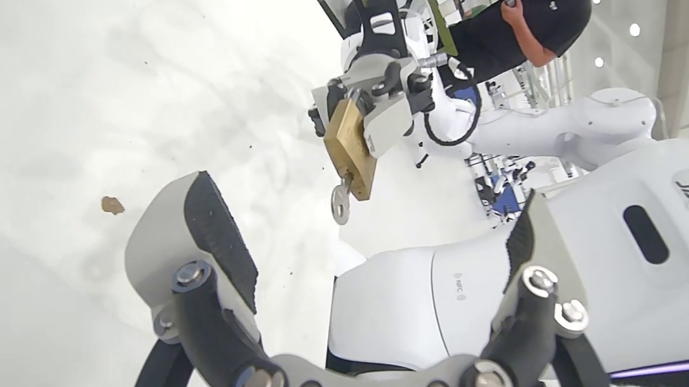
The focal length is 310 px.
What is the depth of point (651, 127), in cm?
45.6
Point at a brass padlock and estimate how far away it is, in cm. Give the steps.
Pixel: (350, 148)
Edges: (336, 106), (366, 199)
Apparent size = sqrt((366 - 336)**2 + (199 - 106)**2) = 98 px
True size ~ 5.0 cm
Distance = focal length * true size / apparent size = 310 * 5.0 / 98 = 15.8 cm
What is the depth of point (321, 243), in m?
0.38
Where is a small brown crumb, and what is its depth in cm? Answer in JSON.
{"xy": [112, 205], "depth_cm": 19.3}
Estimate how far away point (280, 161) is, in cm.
36.2
